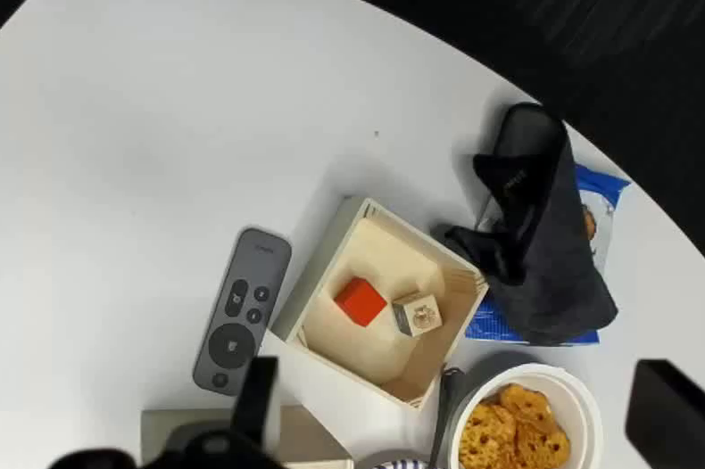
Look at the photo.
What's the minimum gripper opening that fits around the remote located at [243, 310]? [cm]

5 cm

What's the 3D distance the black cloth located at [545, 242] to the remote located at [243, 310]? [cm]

26 cm

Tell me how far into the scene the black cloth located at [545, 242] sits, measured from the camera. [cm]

56 cm

